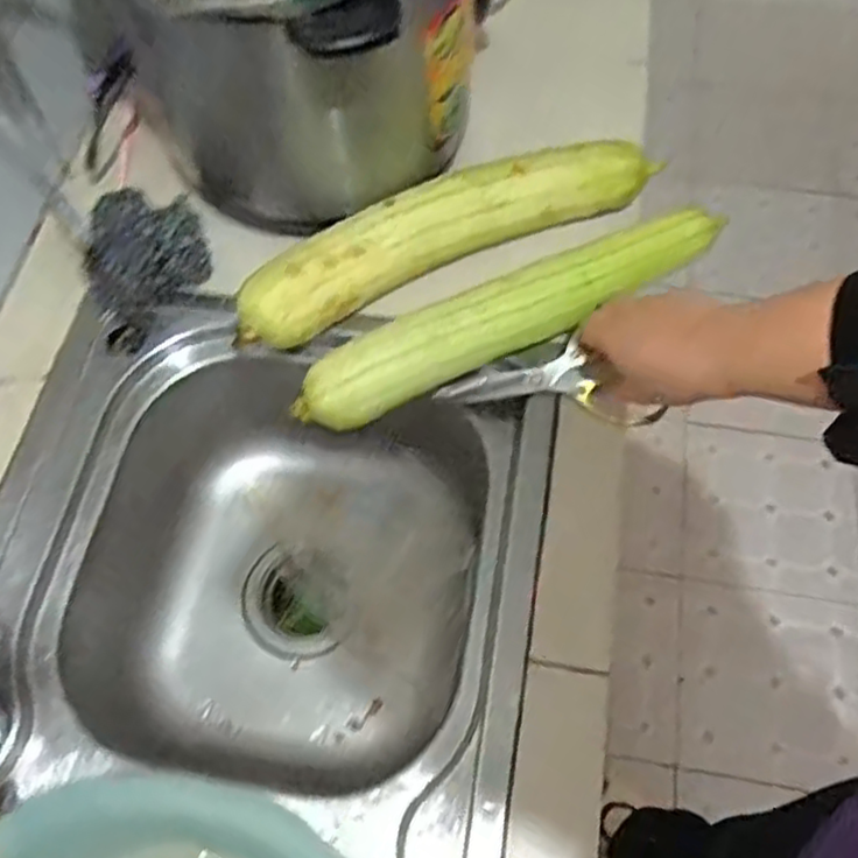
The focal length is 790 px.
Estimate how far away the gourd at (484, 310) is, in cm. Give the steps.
Edge pixels: (291, 412), (716, 216)
Physical size ≈ 36.8 cm
Size in pixels = √((716 − 291)² + (412 − 216)²) = 468 px
Depth = focal length × physical size ÷ size in pixels = 790 × 36.8 ÷ 468 = 62.1 cm
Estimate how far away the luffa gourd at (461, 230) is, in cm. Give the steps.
Edge pixels: (238, 316), (639, 146)
Physical size ≈ 35.3 cm
Size in pixels = √((639 − 238)² + (316 − 146)²) = 436 px
Depth = focal length × physical size ÷ size in pixels = 790 × 35.3 ÷ 436 = 64.0 cm
